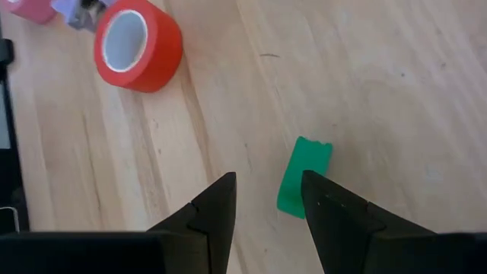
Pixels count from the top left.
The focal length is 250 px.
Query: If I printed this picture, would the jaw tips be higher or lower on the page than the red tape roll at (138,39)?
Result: lower
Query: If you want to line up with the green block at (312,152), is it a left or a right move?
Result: right
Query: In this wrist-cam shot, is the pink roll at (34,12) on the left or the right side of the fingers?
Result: left
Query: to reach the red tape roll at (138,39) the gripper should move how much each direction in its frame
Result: left 85 mm / up 60 mm / forward 89 mm
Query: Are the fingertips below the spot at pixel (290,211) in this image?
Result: no
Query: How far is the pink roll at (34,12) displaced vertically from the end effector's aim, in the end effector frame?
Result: up 86 mm
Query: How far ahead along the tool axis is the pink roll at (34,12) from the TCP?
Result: 166 mm
